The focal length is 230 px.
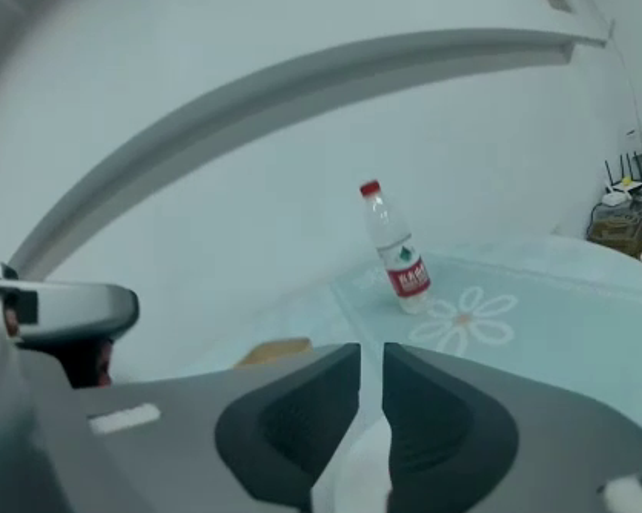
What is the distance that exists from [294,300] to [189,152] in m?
0.703

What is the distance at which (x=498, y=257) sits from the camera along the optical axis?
14.47 inches

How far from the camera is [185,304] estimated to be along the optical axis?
0.929 metres

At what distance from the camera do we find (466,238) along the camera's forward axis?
0.875 metres

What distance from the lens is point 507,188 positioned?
84.0 cm

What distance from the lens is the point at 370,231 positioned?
0.354 meters

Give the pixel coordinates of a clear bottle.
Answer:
(397, 255)

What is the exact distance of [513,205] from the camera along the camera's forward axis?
33.52 inches

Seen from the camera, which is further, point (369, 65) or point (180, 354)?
point (180, 354)

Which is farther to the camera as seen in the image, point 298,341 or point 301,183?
point 301,183

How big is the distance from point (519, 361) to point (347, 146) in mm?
864

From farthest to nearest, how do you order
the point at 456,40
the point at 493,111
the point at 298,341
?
1. the point at 493,111
2. the point at 456,40
3. the point at 298,341

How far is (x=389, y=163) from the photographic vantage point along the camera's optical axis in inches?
33.16

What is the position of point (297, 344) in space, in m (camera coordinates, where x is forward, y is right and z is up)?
(0.401, -0.044, -0.153)

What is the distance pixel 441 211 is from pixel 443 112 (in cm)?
44.9

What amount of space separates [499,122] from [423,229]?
698mm

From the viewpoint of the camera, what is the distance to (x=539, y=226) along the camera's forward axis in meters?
0.867

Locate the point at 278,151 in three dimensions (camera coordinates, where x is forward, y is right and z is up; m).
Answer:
(0.846, -0.172, 0.395)
